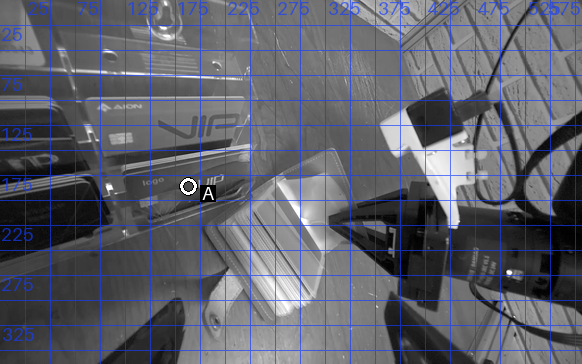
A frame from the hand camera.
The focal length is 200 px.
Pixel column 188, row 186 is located 105 millimeters from the end effector's fingertips.
